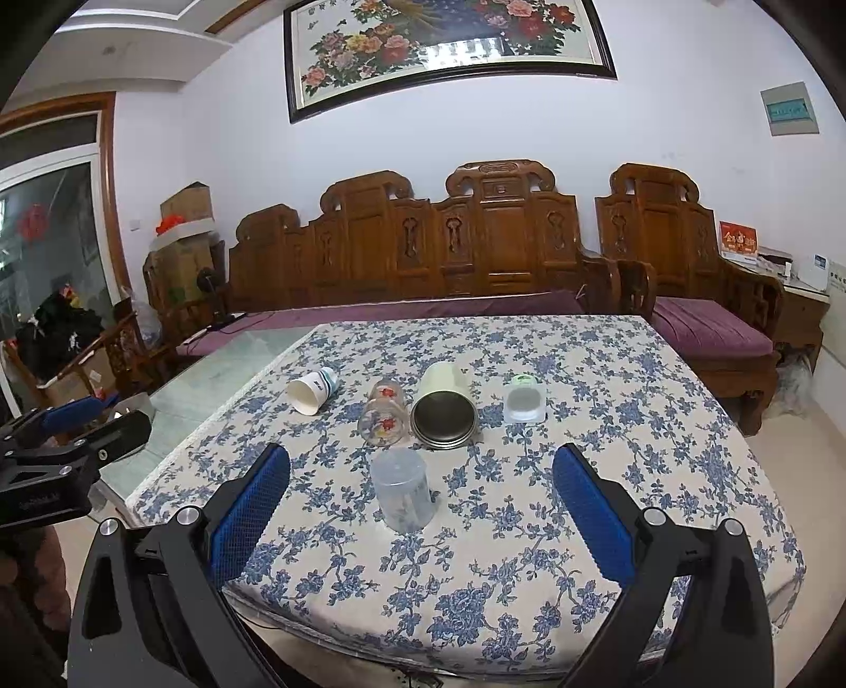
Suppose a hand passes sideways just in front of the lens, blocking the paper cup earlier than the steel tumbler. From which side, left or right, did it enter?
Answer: left
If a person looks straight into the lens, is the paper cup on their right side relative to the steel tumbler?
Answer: yes
